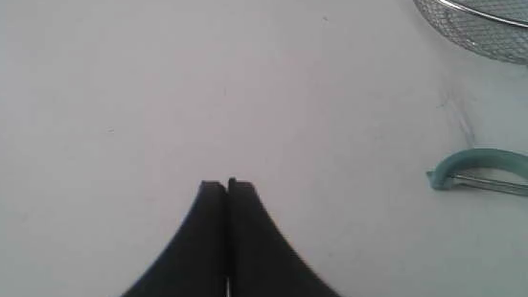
How far should the hand move laterally to line up with the pale teal-green Y-style peeler?
(A) 12.6 cm left
(B) 12.6 cm right
Answer: (B)
How far ahead of the fingertips, in the direction they point, is the pale teal-green Y-style peeler?
(A) 25.5 cm
(B) 13.3 cm
(C) 48.9 cm
Answer: (B)
